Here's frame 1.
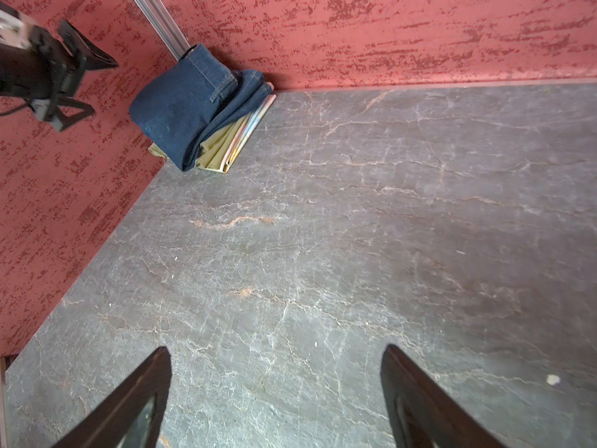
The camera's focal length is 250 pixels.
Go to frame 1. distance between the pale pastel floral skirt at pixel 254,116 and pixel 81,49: 27.3 cm
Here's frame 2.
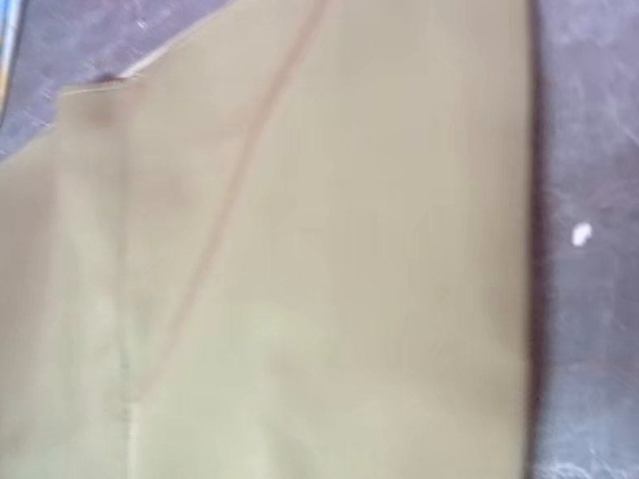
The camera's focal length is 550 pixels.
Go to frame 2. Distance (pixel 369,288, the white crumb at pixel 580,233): 8.4 cm
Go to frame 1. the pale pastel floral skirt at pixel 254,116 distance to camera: 48.2 cm
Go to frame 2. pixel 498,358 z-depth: 18.9 cm
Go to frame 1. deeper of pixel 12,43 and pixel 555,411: pixel 12,43
